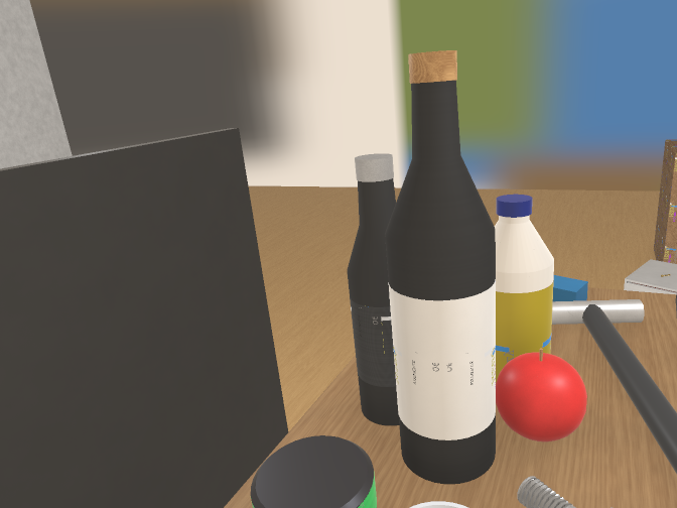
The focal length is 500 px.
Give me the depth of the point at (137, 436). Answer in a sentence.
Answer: The camera is 713 mm from the point at (137, 436).
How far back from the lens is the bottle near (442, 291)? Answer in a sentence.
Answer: It's roughly 319 mm from the lens.
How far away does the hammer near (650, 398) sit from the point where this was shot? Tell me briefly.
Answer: Depth: 393 mm.
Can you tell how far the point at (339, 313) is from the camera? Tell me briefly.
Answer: 2615 mm from the camera.
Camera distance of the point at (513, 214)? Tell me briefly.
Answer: Looks like 412 mm.
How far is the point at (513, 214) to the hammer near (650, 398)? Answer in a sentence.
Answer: That's roughly 188 mm.
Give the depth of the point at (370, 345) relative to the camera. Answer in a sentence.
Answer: The point at (370, 345) sits about 420 mm away.
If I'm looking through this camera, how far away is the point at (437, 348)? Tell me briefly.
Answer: Roughly 334 mm from the viewpoint.
